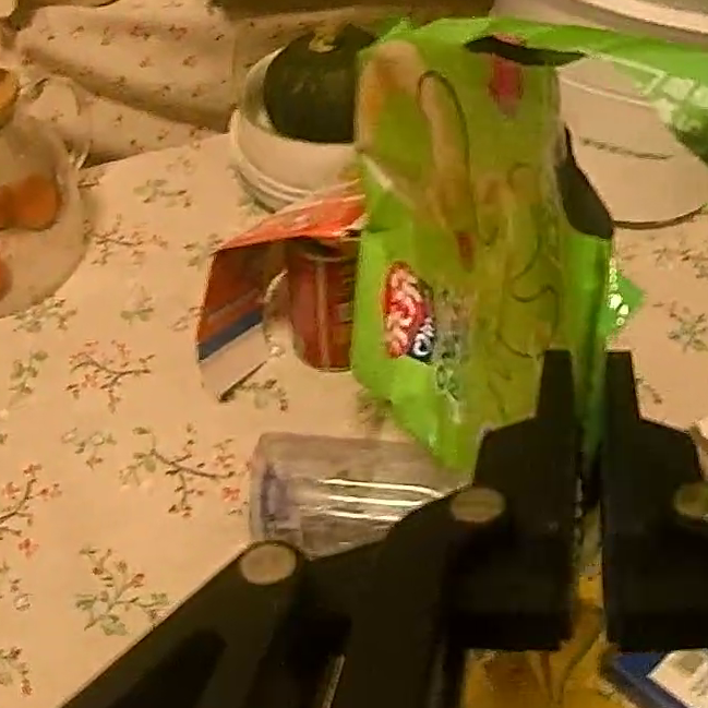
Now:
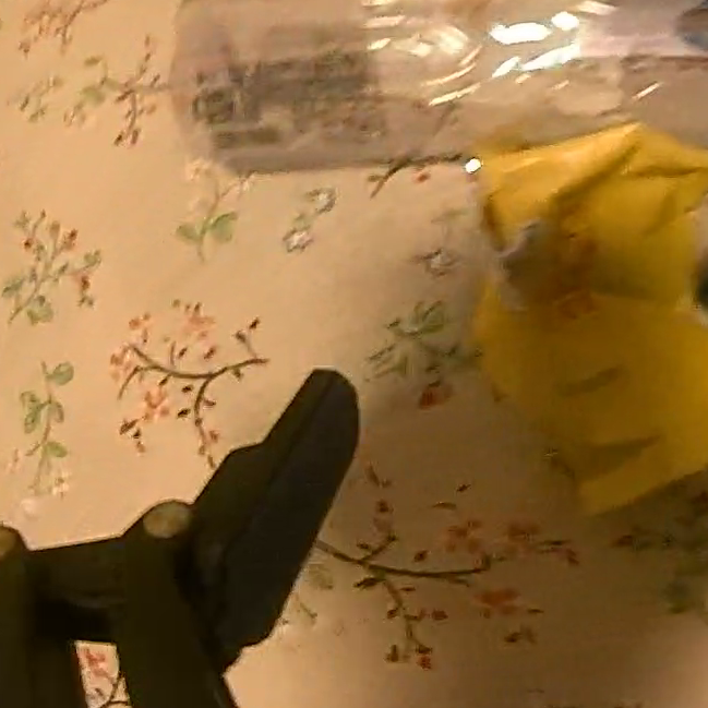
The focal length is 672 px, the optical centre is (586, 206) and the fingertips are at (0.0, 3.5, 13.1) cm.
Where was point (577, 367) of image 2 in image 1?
out of view
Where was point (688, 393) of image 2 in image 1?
out of view
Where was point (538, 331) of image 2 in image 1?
[502, 700]
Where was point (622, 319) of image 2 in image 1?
[551, 697]
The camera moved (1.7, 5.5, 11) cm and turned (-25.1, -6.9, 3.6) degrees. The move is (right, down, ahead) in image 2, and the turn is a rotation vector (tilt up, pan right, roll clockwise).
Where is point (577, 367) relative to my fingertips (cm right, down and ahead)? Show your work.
Match in image 1: out of view, so can't triangulate
Estimated depth ~ 14.8 cm
Right of the camera = (x - centre x) * depth / focal length = (577 - 586) * 14.8 / 672 = -0.2 cm
Down from the camera = (y - centre y) * depth / focal length = (367 - 206) * 14.8 / 672 = 3.5 cm
Offset = (right, down, depth) - fingertips = (-0.2, 3.5, 14.8) - (0.0, 3.5, 13.1) = (-0.2, 0.0, 1.7) cm
Between the fingers? no
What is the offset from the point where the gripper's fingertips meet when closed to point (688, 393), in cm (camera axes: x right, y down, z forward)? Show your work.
Match in image 1: out of view, so can't triangulate
Estimated depth ~ 14.8 cm
Right of the camera ~ 2.3 cm
Down from the camera ~ 4.3 cm
Offset = (right, down, depth) - fingertips = (2.3, 4.3, 14.8) - (0.0, 3.5, 13.1) = (2.3, 0.8, 1.7) cm
Between the fingers? maybe
